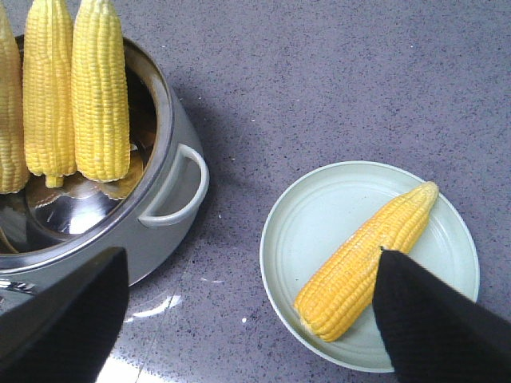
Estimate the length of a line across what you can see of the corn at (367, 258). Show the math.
Physical size ≈ 18.0 cm
Opposite edges: (307, 328), (434, 183)
Apparent size = √((434 − 307)² + (328 − 183)²) = 193 px
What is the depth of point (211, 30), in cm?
54.9
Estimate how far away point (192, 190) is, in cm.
37.1
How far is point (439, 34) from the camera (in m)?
0.512
